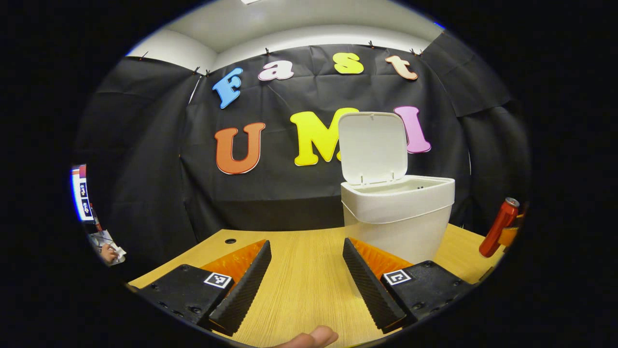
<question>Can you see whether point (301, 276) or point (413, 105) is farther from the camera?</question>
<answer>Point (413, 105).</answer>
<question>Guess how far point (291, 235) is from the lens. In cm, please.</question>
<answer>62.6 cm.</answer>
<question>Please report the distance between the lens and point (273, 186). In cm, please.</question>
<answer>67.1 cm.</answer>
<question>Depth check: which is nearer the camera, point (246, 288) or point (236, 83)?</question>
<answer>Point (246, 288).</answer>
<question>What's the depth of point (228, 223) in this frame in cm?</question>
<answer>68.9 cm.</answer>
